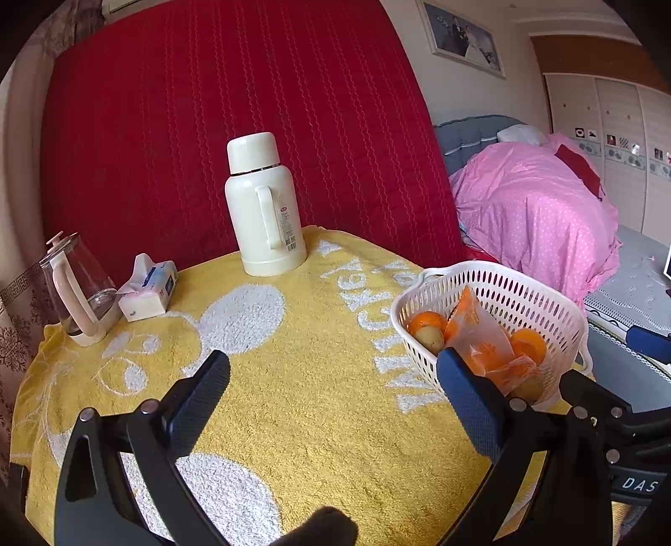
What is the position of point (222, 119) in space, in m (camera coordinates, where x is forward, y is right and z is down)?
(0.709, -0.381, -0.540)

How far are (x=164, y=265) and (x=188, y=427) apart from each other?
0.46 m

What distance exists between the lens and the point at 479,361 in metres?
0.14

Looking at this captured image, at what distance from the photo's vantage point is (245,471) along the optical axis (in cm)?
15.6

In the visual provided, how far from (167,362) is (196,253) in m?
0.57

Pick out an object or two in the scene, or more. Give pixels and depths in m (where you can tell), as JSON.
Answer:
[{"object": "glass kettle", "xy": [78, 290]}, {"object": "yellow towel", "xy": [319, 420], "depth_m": 0.198}, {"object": "cream flask", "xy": [265, 206], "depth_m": 0.357}, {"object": "red quilt", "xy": [210, 105], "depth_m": 0.680}]

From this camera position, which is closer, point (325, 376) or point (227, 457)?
point (227, 457)

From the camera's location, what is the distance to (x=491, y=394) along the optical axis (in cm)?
7.0

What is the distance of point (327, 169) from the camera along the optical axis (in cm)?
87.0

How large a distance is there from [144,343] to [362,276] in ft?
1.15

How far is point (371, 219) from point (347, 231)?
106 millimetres

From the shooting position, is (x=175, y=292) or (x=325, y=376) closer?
(x=325, y=376)

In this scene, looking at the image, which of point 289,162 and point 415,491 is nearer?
point 415,491

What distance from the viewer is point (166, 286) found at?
1.294 feet

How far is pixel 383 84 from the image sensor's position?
0.88m

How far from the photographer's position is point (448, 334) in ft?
0.58

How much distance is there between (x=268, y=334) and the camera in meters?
0.31

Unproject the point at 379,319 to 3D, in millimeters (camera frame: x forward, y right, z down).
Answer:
(302, 55, 51)
